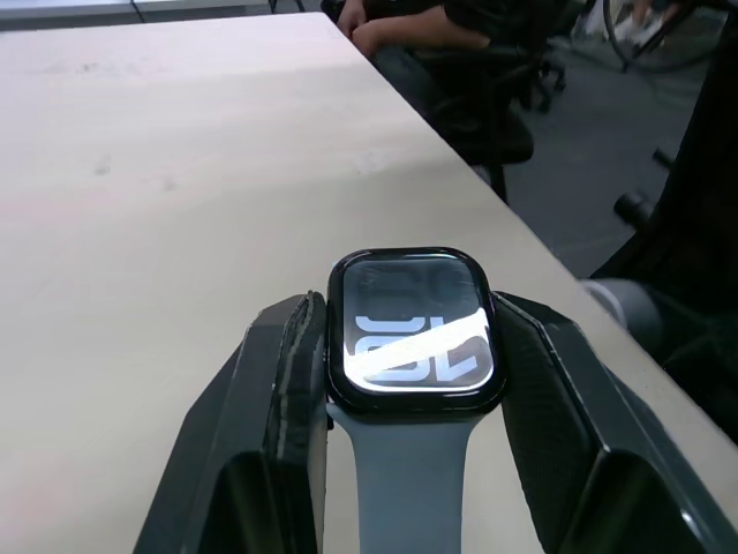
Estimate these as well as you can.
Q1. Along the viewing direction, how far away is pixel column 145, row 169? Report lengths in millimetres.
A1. about 317 mm

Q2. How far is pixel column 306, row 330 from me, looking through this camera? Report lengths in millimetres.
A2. about 83 mm

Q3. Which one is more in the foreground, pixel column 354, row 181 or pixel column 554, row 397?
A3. pixel column 554, row 397

